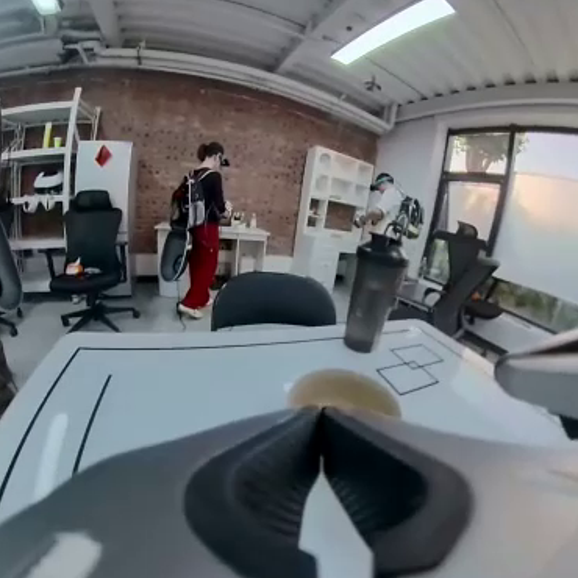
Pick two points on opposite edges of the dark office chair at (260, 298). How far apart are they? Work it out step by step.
True size ≈ 42.2 cm
Endpoints: (213, 301), (330, 296)
Size in the image = sqrt((330 - 213)^2 + (301 - 296)^2) = 117 px
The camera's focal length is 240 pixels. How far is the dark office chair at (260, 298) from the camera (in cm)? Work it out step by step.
Distance from the camera = focal length * true size / size in the image = 240 * 42.2 / 117 = 86.6 cm
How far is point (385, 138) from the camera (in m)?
3.452
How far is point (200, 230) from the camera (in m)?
1.780
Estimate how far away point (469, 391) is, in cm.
35.0
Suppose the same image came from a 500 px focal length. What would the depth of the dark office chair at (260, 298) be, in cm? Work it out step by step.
Distance from the camera = focal length * true size / size in the image = 500 * 42.2 / 117 = 180.3 cm
